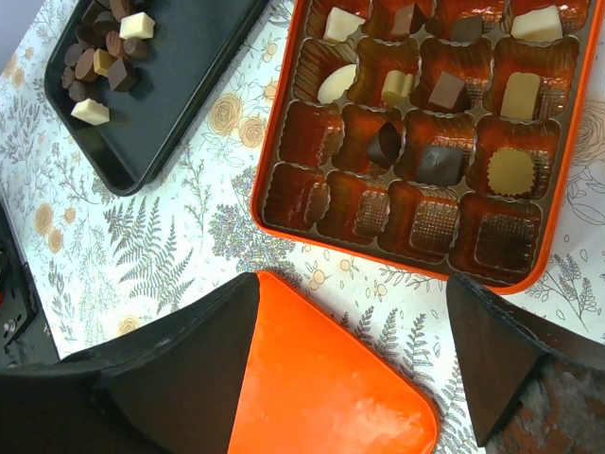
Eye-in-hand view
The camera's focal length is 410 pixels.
Relative to the orange box seen at (267, 181), is the gripper positioned on the left or the right in this image? Answer in JSON.
Answer:
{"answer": "right"}
From the orange lid seen at (328, 379) to the orange box seen at (267, 181): what is the 3D move in camera-relative left/right, up/down and forward/back? Measure in centimetres. Count right and down and forward as positive. Answer in JSON.
Answer:
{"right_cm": -3.9, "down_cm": -14.1, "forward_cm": -2.0}
